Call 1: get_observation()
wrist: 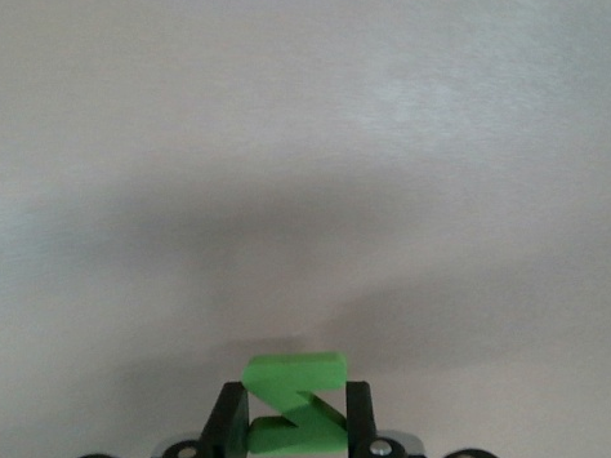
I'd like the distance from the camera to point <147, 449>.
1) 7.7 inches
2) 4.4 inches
1
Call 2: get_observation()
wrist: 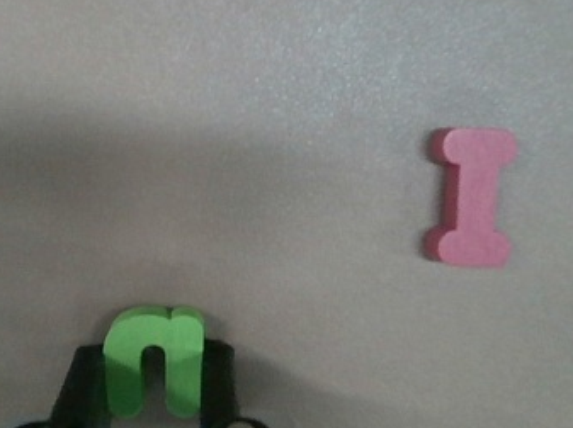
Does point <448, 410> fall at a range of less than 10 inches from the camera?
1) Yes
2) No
1
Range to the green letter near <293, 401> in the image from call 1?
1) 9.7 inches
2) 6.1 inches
2
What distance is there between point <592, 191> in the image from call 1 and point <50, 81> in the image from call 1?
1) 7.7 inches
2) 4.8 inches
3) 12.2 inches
1
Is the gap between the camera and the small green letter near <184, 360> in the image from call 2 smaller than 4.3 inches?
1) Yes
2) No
2
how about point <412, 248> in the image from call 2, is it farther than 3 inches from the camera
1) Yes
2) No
1
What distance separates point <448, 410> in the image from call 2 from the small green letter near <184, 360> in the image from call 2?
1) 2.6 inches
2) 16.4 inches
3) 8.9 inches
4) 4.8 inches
1
